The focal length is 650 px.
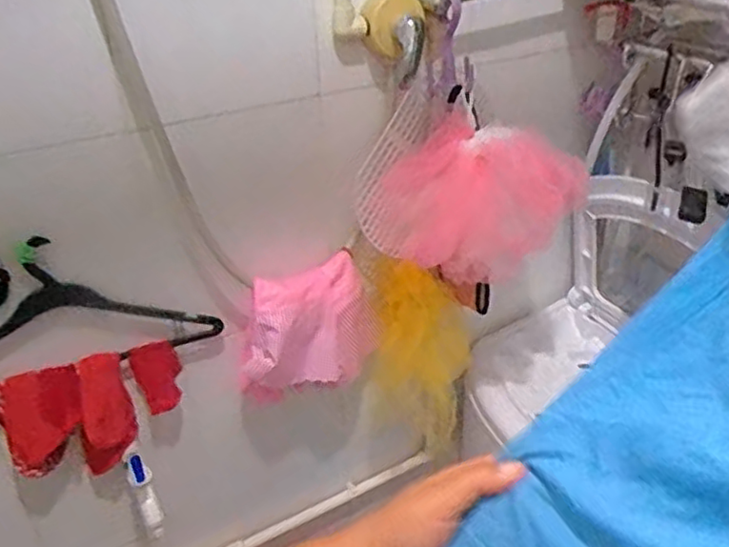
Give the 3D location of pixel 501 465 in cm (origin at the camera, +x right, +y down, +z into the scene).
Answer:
(8.3, 11.6, 39.5)

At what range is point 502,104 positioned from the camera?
110.2cm

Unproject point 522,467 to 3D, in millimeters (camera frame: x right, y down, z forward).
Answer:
(96, 117, 395)

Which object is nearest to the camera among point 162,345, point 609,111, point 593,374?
point 593,374

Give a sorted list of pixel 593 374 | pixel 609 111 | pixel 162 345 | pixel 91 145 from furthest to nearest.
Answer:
pixel 609 111 → pixel 162 345 → pixel 91 145 → pixel 593 374

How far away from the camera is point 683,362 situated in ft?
1.16

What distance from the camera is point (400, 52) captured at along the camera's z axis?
2.892ft

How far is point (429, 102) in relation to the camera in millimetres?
921

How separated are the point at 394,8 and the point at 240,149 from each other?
291 mm

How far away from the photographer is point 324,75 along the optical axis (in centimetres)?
88.7

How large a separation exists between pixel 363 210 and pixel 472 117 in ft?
0.66

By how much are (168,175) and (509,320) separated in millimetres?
750

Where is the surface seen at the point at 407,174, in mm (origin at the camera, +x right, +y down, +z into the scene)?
(60, -138, 903)

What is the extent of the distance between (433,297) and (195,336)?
35.0 centimetres

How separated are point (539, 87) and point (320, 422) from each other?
702 mm

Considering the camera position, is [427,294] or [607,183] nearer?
[427,294]

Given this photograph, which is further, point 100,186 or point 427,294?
point 427,294

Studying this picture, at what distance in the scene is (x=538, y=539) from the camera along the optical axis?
0.38 meters

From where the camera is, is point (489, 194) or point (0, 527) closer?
point (489, 194)

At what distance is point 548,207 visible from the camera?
899 millimetres

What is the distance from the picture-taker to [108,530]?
107.5 centimetres

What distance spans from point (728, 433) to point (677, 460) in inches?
1.18

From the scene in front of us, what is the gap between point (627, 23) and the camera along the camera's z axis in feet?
3.32
